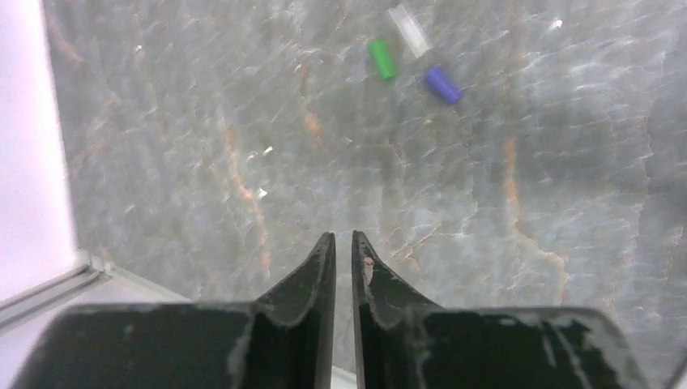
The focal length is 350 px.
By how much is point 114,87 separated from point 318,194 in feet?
0.90

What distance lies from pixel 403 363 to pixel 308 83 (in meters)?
0.30

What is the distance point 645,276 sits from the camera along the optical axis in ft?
0.84

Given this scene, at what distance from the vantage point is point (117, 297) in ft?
1.67

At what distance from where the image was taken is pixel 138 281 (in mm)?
476

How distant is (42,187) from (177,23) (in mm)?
346

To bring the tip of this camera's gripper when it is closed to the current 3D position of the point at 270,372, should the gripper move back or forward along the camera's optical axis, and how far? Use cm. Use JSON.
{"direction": "back", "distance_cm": 11.5}

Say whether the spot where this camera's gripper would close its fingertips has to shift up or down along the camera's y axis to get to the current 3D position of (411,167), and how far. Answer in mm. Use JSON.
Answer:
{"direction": "up", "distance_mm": 43}

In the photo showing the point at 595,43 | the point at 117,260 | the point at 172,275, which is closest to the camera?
the point at 595,43

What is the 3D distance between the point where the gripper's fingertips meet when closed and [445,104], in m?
0.17

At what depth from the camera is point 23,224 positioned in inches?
19.22

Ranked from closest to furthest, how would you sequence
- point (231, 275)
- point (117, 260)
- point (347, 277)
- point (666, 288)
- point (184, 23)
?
point (347, 277), point (666, 288), point (184, 23), point (231, 275), point (117, 260)

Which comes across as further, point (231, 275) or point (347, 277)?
point (231, 275)

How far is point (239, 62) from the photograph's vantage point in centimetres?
32.9

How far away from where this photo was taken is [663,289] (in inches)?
10.05

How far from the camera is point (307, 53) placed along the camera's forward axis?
0.30 m

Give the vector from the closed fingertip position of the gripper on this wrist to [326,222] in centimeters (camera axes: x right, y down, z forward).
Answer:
(-2.0, 0.8, 19.4)

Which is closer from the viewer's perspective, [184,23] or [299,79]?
[299,79]

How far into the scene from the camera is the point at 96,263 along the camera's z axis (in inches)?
20.32

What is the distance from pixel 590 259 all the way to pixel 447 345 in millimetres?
297

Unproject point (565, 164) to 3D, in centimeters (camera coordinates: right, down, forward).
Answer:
(15.9, -2.3, 25.6)

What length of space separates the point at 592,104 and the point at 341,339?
0.32m

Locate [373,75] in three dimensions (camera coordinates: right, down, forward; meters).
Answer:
(0.021, -0.099, 0.289)

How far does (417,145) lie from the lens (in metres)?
0.29

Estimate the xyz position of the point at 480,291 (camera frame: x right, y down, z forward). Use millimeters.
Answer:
(115, 84, 306)

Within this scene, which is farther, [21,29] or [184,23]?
[21,29]

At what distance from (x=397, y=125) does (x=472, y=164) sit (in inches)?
2.72
